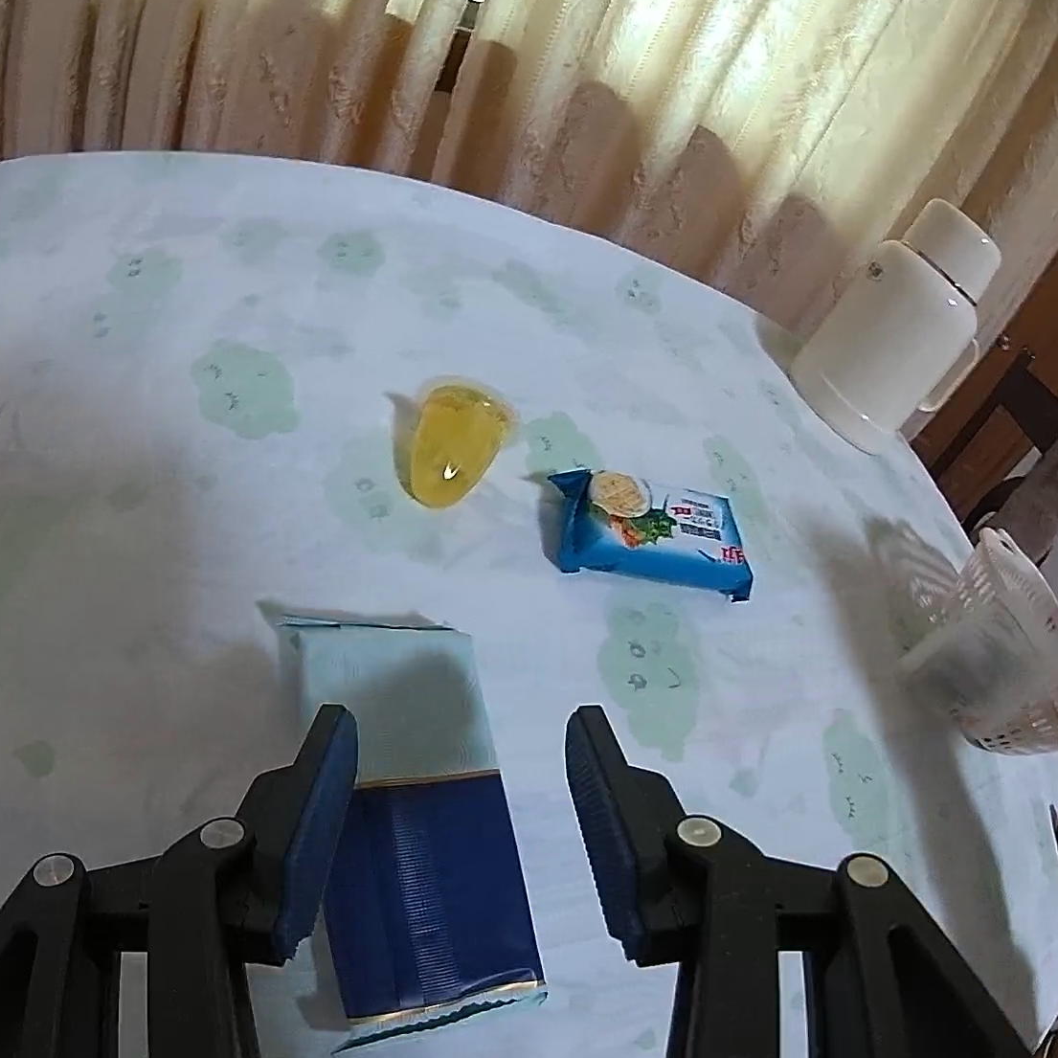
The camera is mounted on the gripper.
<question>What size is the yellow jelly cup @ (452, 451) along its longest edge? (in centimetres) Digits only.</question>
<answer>5.0</answer>
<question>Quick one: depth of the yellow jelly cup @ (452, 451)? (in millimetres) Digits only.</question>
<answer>220</answer>
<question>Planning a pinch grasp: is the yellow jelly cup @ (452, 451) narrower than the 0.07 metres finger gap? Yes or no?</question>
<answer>Yes.</answer>
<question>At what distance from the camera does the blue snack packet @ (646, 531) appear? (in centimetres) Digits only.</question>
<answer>23.3</answer>
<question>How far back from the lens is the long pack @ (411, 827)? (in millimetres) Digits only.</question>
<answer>128</answer>
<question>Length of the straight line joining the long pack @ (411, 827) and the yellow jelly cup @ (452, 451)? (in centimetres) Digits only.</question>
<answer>14.0</answer>
